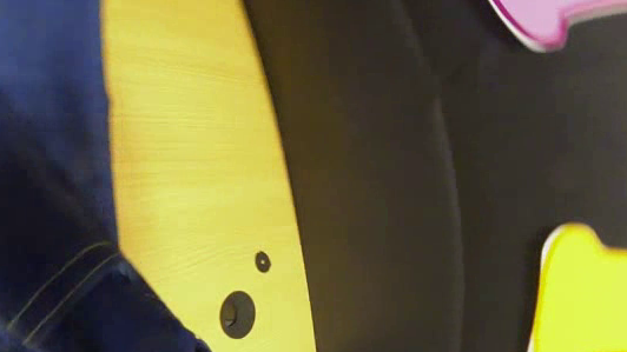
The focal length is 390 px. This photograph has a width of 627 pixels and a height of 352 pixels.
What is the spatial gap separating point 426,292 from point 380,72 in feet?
0.846

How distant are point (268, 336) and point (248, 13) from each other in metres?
0.481

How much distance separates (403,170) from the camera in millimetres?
376

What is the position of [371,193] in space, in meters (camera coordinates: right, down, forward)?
(0.063, 0.020, 0.404)

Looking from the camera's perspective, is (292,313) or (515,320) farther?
(292,313)

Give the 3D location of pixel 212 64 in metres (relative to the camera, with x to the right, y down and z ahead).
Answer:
(-0.110, -0.152, 0.418)

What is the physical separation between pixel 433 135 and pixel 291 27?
0.712ft

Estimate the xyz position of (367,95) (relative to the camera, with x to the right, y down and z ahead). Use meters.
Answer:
(0.059, -0.094, 0.386)

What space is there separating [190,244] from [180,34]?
0.267 meters

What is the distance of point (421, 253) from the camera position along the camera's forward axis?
377 millimetres

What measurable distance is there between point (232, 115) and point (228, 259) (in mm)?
186

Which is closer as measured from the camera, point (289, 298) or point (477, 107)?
point (477, 107)

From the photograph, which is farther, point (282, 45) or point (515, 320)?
point (282, 45)

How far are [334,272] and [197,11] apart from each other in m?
0.405

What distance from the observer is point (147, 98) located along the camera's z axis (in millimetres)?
334

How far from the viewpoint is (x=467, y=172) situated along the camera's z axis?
0.336 metres

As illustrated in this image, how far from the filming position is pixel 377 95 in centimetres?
37.8

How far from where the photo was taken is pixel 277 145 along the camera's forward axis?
483 millimetres

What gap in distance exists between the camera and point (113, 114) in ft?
0.982

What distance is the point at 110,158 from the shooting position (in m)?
0.284

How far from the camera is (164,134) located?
0.342m
